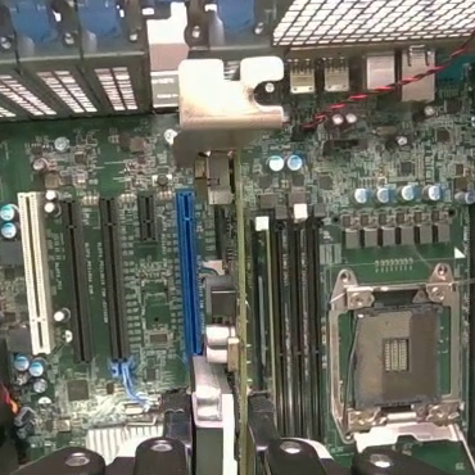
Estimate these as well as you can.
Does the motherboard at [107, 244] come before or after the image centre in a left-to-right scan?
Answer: before
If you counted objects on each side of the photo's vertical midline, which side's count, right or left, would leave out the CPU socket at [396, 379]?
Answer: left
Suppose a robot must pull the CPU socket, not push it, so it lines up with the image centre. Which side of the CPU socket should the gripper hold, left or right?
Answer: left
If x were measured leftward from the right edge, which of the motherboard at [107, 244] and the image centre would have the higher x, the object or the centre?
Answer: the object
